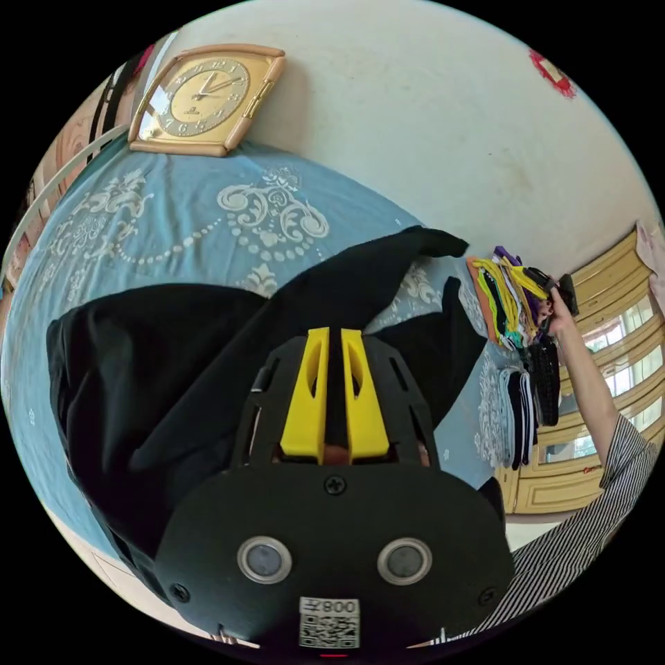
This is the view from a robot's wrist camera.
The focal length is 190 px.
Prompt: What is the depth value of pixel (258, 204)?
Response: Approximately 34.6 centimetres.

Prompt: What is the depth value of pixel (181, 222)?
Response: Approximately 25.1 centimetres.

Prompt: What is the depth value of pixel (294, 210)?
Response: Approximately 38.7 centimetres.

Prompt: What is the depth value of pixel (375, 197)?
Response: Approximately 59.2 centimetres.

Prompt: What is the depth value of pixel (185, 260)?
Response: Approximately 24.4 centimetres.

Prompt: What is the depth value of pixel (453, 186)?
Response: Approximately 56.8 centimetres.

